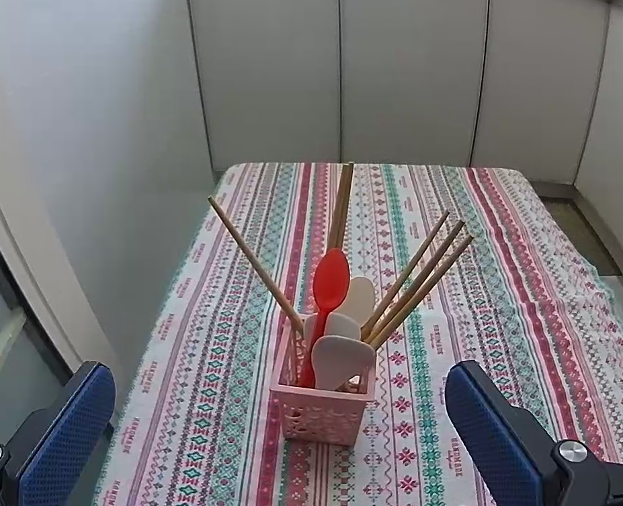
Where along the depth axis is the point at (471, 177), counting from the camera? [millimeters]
739 mm
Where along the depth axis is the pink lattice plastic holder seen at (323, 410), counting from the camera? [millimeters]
315 mm
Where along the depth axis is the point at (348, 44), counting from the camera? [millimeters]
998 mm
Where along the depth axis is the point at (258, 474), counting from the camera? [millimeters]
334 mm
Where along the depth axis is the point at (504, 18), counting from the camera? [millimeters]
906 mm
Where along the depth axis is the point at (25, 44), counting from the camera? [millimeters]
398 mm
